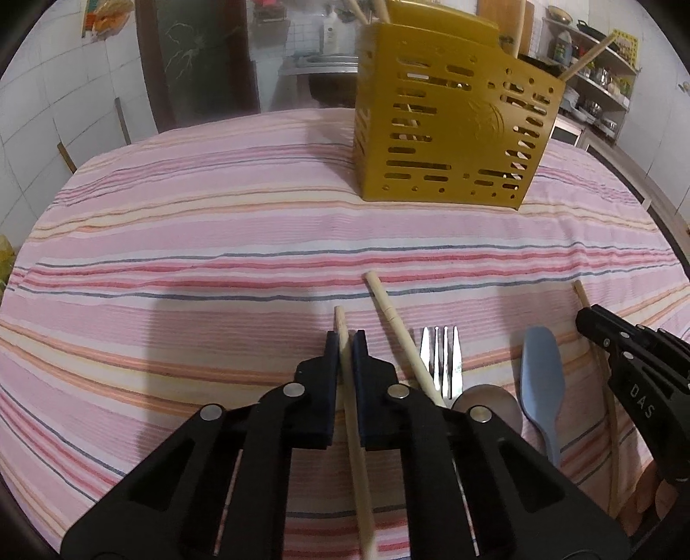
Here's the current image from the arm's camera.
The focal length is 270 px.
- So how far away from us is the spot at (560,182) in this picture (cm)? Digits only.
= 24.0
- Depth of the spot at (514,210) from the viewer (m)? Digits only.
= 0.197
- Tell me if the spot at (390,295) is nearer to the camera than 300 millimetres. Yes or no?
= yes
